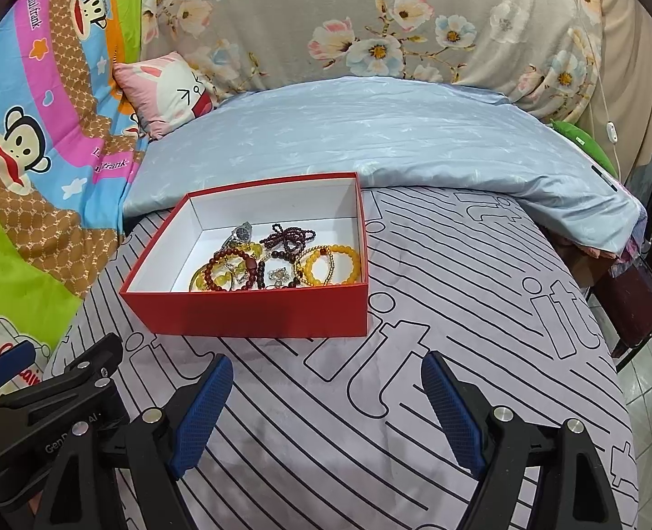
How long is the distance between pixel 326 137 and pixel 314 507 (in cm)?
54.9

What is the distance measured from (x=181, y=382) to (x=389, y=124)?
602 mm

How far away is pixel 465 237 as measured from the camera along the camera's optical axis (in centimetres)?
31.6

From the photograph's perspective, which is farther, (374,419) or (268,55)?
(268,55)

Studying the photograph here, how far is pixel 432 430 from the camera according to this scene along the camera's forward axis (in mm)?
169

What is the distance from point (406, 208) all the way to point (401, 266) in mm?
113

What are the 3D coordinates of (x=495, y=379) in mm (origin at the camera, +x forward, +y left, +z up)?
(187, -140, -91)

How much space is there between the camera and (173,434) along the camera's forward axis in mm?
63

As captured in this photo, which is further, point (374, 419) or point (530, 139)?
point (530, 139)

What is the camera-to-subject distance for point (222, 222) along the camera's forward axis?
0.372 meters

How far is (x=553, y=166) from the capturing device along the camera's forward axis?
43.6cm

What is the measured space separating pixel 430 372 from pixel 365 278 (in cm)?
10.1

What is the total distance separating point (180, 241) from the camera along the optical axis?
0.325 metres

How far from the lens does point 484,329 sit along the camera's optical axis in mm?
223

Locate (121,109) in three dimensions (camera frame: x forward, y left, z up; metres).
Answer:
(0.621, 0.654, 0.517)

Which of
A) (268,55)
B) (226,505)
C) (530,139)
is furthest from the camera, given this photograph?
(268,55)

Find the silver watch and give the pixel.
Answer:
[239,236]

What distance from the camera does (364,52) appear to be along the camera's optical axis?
33.50 inches
